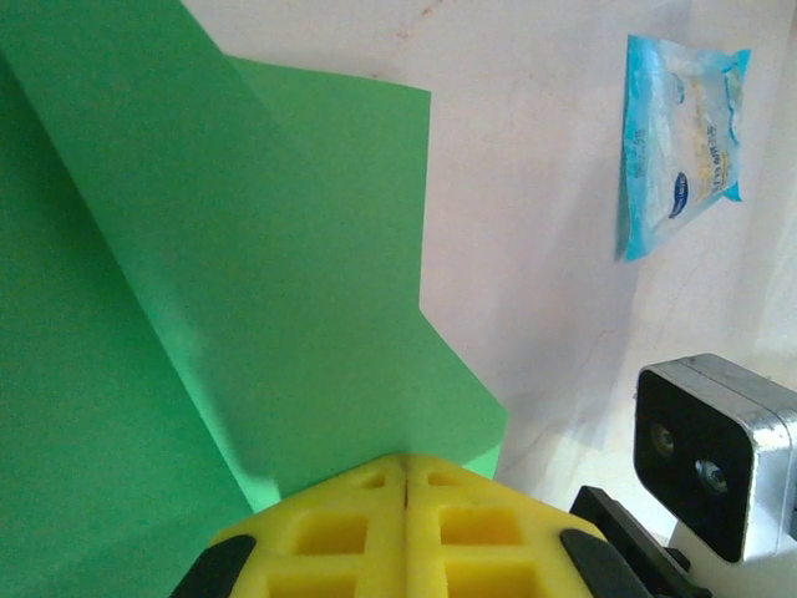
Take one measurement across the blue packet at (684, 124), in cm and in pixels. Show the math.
Actual size ≈ 8.9 cm
Edge pixels: (679, 228), (688, 48)
Size in pixels = √((688 - 679)² + (228 - 48)²) = 180 px
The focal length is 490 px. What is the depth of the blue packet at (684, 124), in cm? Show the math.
Depth = focal length × actual size / size in pixels = 490 × 8.9 / 180 = 24.2 cm
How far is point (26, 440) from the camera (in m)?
0.063
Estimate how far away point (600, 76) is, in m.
0.179
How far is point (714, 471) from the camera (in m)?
0.127
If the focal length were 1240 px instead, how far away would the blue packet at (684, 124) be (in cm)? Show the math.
Depth = focal length × actual size / size in pixels = 1240 × 8.9 / 180 = 61.3 cm
